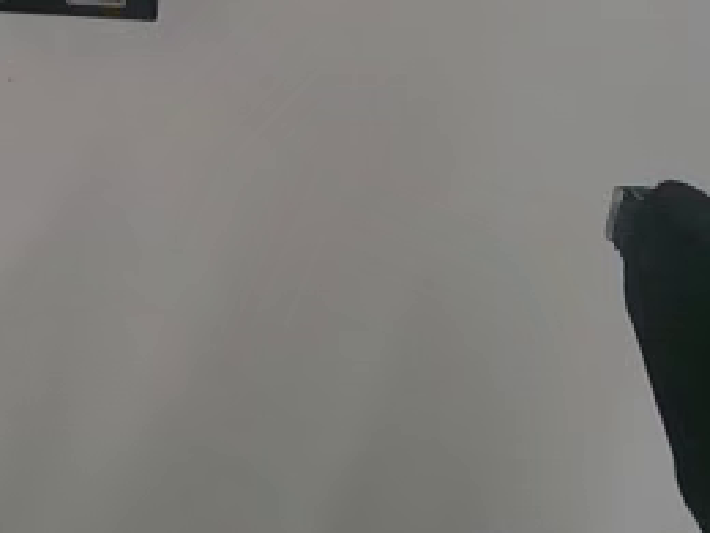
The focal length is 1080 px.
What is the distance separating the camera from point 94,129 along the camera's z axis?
0.206 m

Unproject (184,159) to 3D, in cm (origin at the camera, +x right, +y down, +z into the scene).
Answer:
(-3.3, -2.0, 20.6)

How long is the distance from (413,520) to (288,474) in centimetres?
2.0

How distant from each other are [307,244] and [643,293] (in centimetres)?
10.2

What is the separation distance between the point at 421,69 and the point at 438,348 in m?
0.066

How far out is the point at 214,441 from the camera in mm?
176

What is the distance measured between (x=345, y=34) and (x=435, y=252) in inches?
2.23

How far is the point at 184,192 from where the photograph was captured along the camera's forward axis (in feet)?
0.661

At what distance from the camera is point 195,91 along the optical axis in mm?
215

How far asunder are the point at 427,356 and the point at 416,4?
0.087m

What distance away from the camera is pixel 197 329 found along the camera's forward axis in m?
0.187

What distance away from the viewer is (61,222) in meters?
0.193

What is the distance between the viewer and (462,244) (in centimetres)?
20.6

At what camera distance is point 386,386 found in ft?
0.613

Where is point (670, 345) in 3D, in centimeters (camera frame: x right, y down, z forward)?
(2.6, 0.6, 9.8)

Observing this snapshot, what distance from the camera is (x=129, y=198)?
0.651 feet

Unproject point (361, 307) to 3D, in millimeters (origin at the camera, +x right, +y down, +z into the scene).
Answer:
(1, 7, 194)

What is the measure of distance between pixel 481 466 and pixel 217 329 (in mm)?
48
